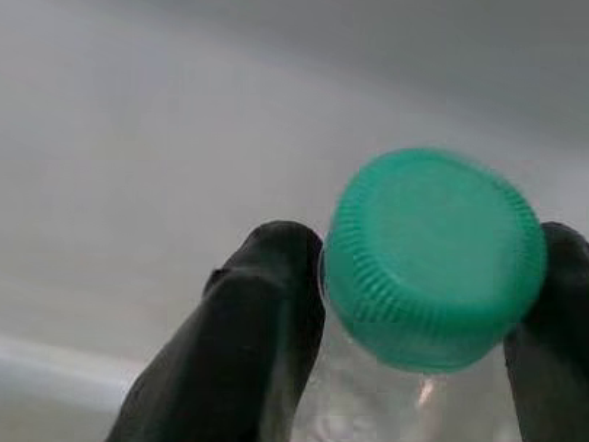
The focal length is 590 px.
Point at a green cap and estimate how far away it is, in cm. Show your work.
Position in the image: (435, 255)
Opposite edges: (360, 342), (497, 175)
Apparent size = sqrt((497 - 360)^2 + (342 - 175)^2) = 216 px
Actual size: about 2.9 cm
Distance from the camera = focal length * actual size / apparent size = 590 * 2.9 / 216 = 7.9 cm
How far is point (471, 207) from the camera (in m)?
0.081
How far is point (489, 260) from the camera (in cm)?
7.9
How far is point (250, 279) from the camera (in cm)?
7.4
